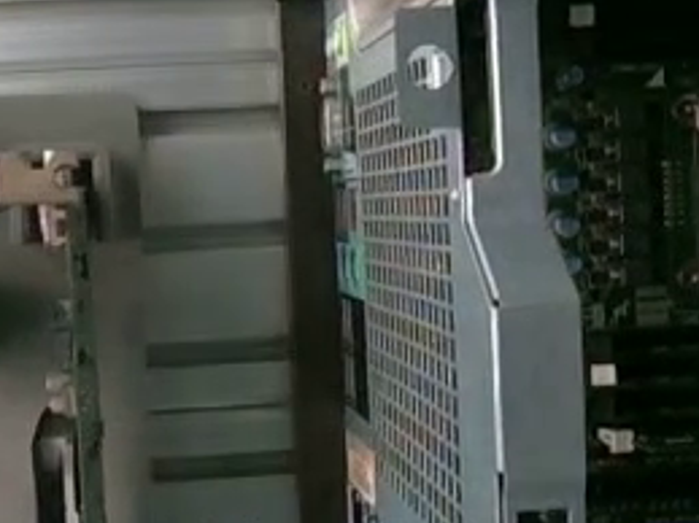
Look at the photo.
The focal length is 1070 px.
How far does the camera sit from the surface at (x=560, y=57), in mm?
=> Maybe 360 mm.
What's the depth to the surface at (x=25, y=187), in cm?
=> I'd say 22.9 cm.
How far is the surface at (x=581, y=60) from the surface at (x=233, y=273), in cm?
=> I'd say 13.4 cm.
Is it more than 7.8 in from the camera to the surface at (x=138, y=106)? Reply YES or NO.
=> YES.
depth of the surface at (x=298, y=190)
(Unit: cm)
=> Estimated at 34.9 cm.
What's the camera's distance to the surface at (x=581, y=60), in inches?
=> Roughly 14.3 in.
